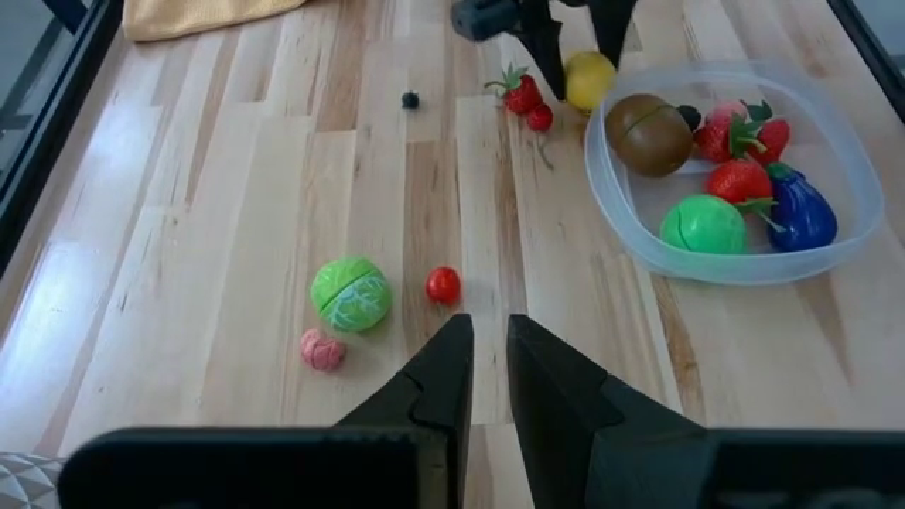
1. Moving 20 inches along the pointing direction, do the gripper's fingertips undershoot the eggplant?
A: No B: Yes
A
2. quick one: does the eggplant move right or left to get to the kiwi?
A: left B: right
A
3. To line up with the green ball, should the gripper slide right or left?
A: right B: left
A
